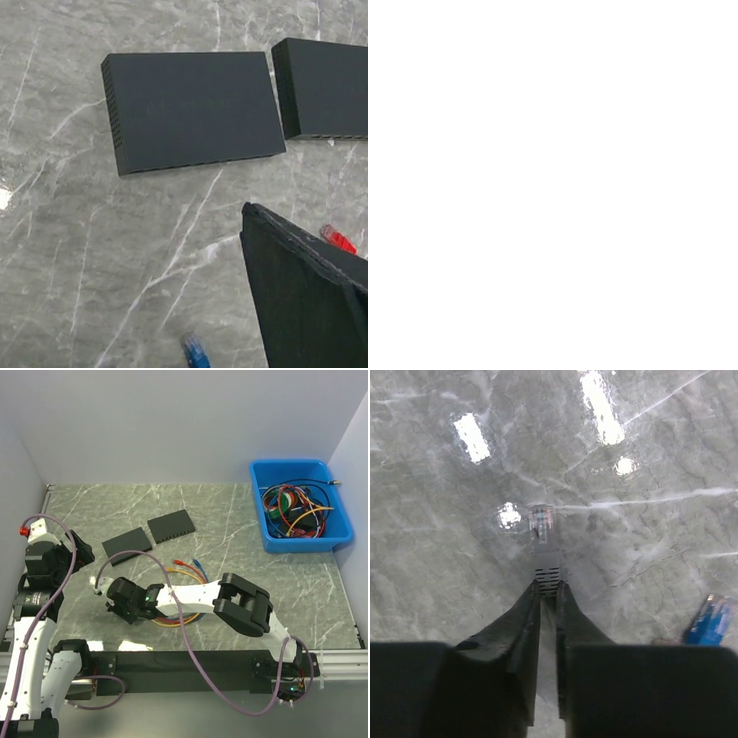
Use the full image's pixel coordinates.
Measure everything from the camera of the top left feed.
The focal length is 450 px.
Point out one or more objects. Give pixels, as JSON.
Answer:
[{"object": "red plug", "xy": [337, 240]}]

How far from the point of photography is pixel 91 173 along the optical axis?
0.363 m

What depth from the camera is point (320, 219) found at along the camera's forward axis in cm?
46.4

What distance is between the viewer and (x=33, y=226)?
336 mm

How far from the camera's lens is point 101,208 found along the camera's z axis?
1.192 ft

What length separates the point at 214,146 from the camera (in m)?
0.393

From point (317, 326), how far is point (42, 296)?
0.910ft

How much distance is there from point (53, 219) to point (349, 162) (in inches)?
12.55

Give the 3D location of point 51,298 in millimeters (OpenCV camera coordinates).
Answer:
(-101, 87, 335)

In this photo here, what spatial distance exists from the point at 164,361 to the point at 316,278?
11.93 inches

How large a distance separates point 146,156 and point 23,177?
99 millimetres

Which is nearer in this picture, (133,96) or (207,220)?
(133,96)

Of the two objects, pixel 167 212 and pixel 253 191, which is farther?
pixel 253 191

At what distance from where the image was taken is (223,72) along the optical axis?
408mm

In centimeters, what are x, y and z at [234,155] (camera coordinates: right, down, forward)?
(4.3, -2.5, 40.0)

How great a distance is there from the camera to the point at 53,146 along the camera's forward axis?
352 millimetres

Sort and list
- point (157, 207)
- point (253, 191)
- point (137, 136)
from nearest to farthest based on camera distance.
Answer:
point (137, 136)
point (157, 207)
point (253, 191)

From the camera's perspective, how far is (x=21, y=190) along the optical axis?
1.101 feet
